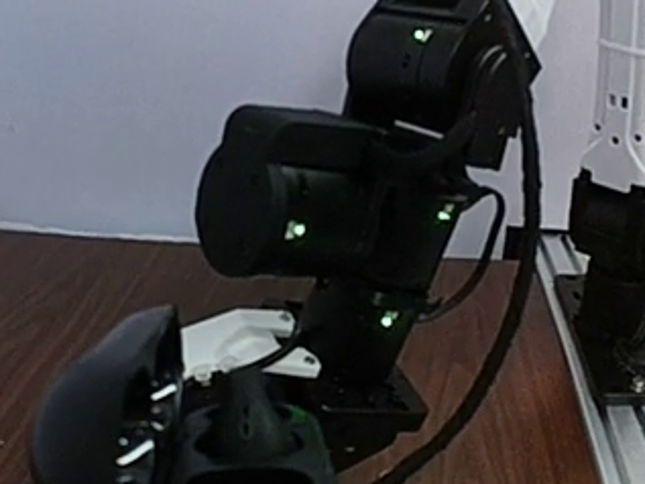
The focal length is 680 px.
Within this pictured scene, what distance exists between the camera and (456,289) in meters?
0.66

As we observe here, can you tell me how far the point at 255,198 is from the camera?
0.26 m

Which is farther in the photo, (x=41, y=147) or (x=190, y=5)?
(x=41, y=147)

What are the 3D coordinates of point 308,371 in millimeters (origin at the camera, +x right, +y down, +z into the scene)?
(-6, 63, 328)

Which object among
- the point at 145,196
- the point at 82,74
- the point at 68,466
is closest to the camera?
the point at 68,466

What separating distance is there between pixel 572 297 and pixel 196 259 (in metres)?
0.38

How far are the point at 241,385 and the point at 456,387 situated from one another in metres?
0.44

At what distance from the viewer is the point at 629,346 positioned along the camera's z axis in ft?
1.75

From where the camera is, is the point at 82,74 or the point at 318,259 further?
the point at 82,74

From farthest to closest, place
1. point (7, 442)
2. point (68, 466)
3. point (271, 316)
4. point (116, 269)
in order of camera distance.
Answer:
point (116, 269) → point (7, 442) → point (271, 316) → point (68, 466)

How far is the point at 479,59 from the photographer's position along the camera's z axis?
283 mm

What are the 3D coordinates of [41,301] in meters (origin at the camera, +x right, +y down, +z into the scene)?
(-0.268, 0.060, 0.616)

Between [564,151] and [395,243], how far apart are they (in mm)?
496

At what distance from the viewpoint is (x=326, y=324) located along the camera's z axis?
0.33 m

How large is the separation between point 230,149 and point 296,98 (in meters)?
0.47

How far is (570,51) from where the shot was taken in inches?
27.10

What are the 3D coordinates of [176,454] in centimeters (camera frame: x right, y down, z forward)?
(-1.9, 2.9, 8.7)

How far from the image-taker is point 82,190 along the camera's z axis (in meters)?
0.82

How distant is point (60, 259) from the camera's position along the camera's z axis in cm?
70.6

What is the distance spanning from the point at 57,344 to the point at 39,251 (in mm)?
212

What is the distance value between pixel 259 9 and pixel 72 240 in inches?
13.23

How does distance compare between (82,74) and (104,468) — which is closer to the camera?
(104,468)

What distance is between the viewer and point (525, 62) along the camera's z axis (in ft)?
0.98
